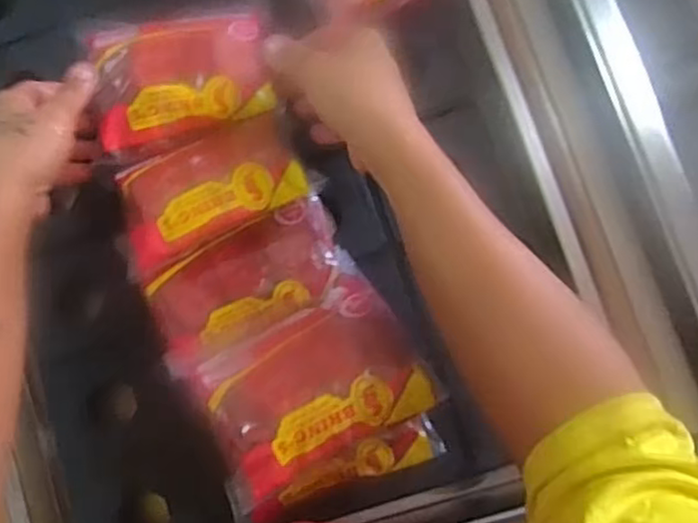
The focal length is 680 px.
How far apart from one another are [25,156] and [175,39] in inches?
5.73

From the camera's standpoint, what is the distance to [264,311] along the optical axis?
450 mm

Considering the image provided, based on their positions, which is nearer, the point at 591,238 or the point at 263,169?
the point at 263,169

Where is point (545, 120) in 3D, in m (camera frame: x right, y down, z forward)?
(0.133, -0.097, 0.500)

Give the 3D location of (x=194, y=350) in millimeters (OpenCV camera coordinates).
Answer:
(-103, 59, 438)

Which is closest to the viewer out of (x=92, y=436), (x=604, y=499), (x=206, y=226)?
(x=604, y=499)

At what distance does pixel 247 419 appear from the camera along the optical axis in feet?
1.30

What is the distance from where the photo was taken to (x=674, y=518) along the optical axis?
283mm

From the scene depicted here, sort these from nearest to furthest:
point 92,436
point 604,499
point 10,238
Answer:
1. point 604,499
2. point 10,238
3. point 92,436

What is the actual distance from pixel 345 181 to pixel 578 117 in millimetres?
162

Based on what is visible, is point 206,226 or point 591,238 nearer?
point 206,226

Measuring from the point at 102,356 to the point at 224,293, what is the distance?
0.383ft

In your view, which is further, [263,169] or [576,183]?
[576,183]

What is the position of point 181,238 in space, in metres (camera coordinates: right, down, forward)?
(-0.109, -0.015, 0.428)

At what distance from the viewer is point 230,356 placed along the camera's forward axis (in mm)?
428

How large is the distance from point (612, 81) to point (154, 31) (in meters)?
0.31

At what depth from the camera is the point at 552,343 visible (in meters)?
0.35

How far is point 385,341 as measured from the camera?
0.43 m

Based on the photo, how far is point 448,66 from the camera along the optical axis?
513mm

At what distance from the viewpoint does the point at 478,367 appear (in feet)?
1.22

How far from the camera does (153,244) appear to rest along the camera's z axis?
426 millimetres

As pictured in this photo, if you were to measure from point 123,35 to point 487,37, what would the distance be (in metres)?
0.26

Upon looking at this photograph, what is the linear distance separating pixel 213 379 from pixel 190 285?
0.07 m
